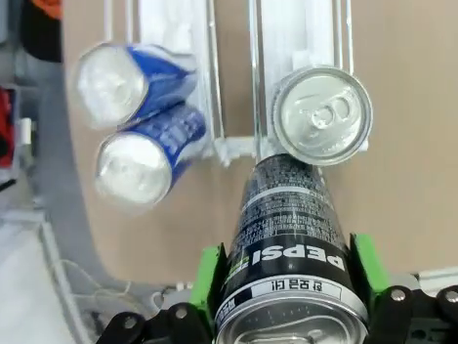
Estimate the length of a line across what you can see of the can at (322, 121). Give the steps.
Actual size: about 6.3 cm
Edge pixels: (322, 66), (322, 164)
Size in pixels = 164 - 66 = 98 px
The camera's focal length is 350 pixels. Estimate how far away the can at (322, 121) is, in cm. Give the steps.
Depth = focal length * actual size / size in pixels = 350 * 6.3 / 98 = 22.5 cm
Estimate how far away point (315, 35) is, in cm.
31.3
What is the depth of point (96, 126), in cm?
20.0
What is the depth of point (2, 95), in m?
1.068
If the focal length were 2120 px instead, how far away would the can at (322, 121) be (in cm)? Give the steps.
Depth = focal length * actual size / size in pixels = 2120 * 6.3 / 98 = 136.3 cm
